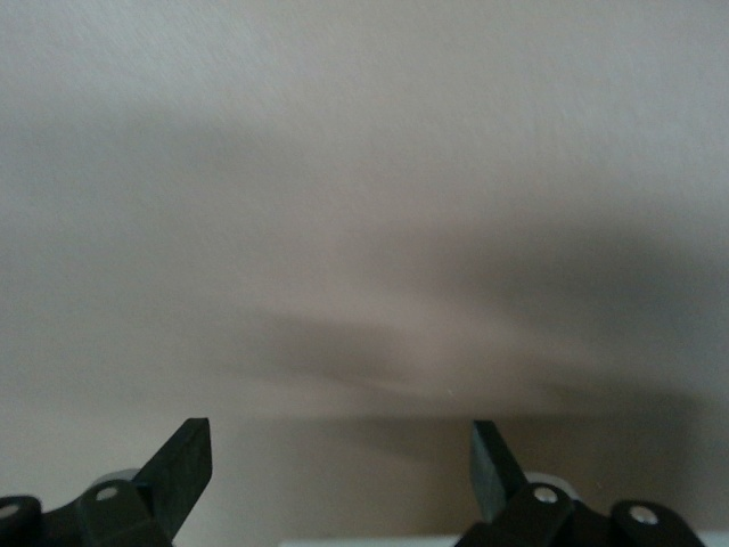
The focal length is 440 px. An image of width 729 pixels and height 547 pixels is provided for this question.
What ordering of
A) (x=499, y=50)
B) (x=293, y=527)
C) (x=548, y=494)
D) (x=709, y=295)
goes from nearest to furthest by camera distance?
(x=548, y=494)
(x=499, y=50)
(x=709, y=295)
(x=293, y=527)

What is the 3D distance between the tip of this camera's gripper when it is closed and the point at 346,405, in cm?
6.0

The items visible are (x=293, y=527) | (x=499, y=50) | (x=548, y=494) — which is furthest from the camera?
(x=293, y=527)

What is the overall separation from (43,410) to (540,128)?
28.2cm

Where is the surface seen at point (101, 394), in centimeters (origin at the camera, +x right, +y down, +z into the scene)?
(-13.9, 6.1, 22.8)

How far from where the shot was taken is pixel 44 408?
9.13 inches

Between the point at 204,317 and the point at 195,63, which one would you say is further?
the point at 204,317

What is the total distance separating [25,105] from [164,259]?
8.5cm

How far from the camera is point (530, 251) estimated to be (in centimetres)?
19.7

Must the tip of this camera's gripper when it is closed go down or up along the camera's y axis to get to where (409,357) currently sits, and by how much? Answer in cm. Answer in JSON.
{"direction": "up", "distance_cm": 2.4}

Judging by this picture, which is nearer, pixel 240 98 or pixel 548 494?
pixel 548 494

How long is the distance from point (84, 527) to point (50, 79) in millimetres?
181

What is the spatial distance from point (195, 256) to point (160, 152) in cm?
4.8

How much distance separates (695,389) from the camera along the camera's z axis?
0.213 metres

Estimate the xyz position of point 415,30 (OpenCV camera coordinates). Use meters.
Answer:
(0.019, -0.098, 0.174)

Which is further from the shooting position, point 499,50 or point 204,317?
point 204,317

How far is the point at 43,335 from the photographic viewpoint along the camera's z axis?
22.0 cm

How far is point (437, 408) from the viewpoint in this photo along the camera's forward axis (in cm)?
22.2

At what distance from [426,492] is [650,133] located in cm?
20.3

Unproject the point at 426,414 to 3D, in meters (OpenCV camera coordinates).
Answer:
(0.030, 0.069, 0.223)

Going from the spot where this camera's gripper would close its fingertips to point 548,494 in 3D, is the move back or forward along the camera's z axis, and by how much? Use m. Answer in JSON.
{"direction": "back", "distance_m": 0.060}

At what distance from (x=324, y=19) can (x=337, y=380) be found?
160 millimetres

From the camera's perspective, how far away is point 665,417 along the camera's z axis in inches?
8.60

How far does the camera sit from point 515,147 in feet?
0.606

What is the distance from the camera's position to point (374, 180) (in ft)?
0.627

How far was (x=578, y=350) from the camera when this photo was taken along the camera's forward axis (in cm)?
21.0

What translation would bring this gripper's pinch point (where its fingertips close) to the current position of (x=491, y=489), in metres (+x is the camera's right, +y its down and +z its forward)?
(0.045, -0.002, -0.040)
